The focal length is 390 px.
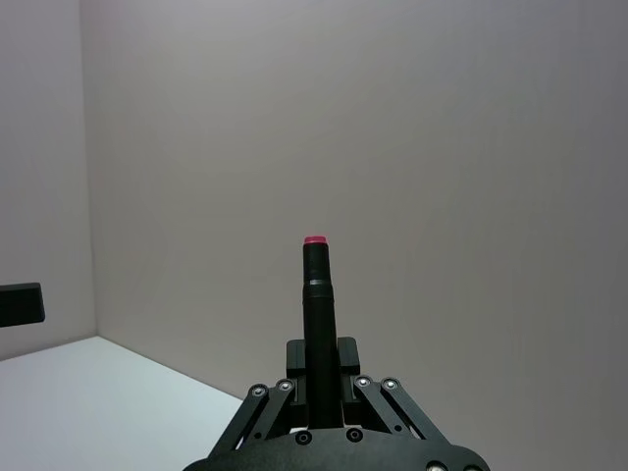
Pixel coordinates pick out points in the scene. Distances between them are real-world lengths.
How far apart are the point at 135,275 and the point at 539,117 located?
2.172 feet

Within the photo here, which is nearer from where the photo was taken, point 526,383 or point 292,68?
point 526,383

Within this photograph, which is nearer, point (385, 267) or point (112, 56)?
point (385, 267)

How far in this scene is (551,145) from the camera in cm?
32.1

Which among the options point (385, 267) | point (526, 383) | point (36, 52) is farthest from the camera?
point (36, 52)

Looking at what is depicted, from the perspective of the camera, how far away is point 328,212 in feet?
1.51

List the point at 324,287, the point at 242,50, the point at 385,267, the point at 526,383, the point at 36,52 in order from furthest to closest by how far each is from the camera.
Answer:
the point at 36,52
the point at 242,50
the point at 385,267
the point at 526,383
the point at 324,287

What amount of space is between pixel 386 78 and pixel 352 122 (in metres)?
0.06

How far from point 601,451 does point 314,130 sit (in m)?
0.41

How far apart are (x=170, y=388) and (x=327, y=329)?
52.3 centimetres

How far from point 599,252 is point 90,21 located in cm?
83.5

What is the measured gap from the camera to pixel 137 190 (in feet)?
2.19

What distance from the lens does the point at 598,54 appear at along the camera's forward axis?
298mm

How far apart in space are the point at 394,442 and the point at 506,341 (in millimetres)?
307

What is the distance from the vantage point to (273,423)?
122 millimetres

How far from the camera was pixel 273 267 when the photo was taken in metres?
0.52

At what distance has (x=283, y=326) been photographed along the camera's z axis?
0.52 metres

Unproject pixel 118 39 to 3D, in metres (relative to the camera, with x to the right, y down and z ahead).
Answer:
(-0.326, -0.331, 0.645)

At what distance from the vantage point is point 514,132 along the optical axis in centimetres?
33.6

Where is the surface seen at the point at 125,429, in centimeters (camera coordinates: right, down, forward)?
(-24.4, 25.3, 50.1)

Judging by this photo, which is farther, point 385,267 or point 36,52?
point 36,52

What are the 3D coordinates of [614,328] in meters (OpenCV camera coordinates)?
(0.244, 0.074, 0.308)

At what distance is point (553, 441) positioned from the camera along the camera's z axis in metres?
0.34
